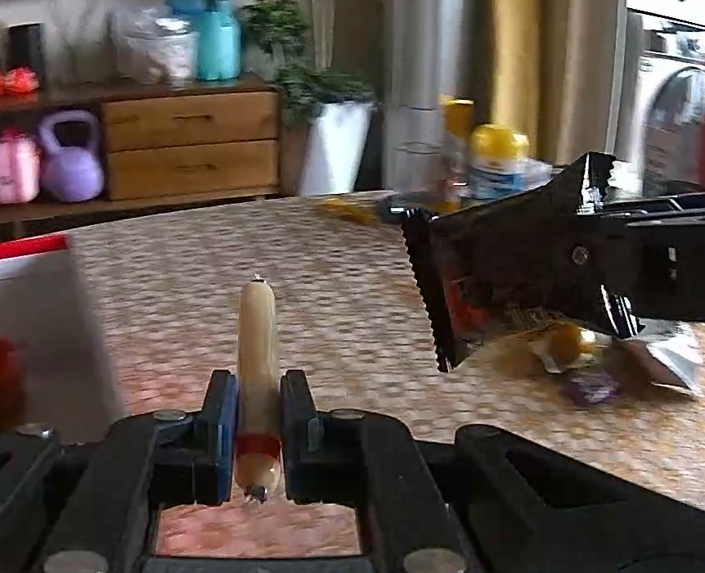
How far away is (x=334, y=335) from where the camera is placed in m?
0.48

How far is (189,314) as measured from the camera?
0.49 metres

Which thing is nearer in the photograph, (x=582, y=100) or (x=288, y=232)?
(x=288, y=232)

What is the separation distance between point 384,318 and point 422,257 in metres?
0.30

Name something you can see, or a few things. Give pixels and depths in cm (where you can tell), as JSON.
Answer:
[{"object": "lace tablecloth", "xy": [413, 401]}, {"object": "black snack packet", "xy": [500, 283], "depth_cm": 18.7}, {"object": "sausage stick", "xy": [258, 358]}]

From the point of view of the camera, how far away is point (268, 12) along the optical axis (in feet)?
5.53

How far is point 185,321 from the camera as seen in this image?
0.48m

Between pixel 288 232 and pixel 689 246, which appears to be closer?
pixel 689 246

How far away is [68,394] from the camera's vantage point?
14.60 inches

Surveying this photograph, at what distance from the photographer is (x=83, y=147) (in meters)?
1.56

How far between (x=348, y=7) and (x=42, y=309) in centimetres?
168.5

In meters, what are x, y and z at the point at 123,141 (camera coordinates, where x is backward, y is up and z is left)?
(-1.552, 0.393, 0.616)

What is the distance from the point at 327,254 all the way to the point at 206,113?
114.4 cm

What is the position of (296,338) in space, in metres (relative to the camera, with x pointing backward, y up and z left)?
(-0.472, -0.040, 0.043)

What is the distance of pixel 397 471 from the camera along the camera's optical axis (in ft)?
0.30

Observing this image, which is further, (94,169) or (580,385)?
(94,169)

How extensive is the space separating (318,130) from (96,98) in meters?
0.63

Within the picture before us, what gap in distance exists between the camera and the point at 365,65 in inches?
74.31
